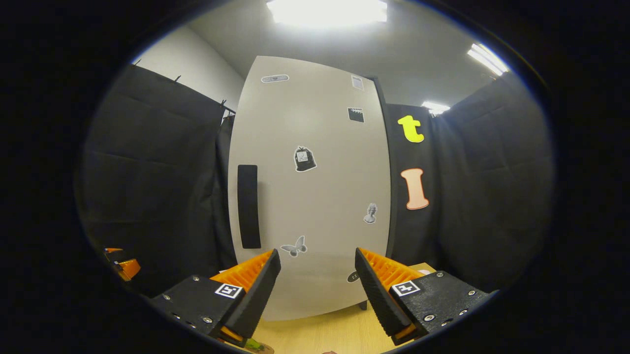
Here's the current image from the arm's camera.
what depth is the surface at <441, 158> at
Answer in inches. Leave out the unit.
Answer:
33.2
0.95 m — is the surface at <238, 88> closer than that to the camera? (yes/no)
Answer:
no
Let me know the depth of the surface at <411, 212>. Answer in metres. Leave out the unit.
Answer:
0.842
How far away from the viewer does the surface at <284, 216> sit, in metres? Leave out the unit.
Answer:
0.285
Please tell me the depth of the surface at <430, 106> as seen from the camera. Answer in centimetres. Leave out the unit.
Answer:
105.4
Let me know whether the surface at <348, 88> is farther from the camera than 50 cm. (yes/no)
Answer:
no
